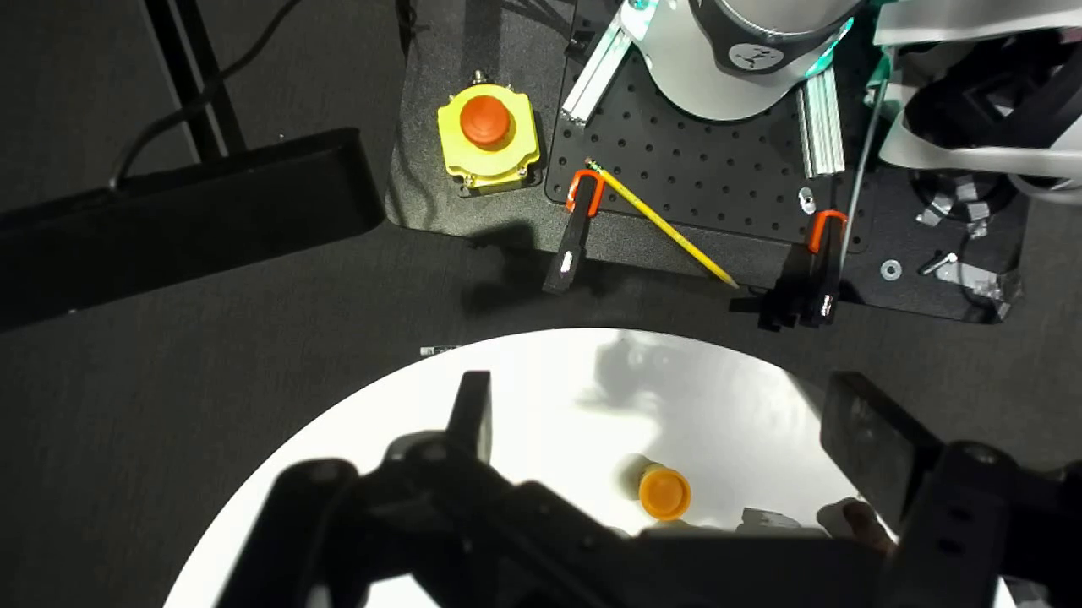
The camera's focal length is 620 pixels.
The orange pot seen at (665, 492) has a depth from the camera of 61.3cm.
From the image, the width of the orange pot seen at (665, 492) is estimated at 5.2cm.
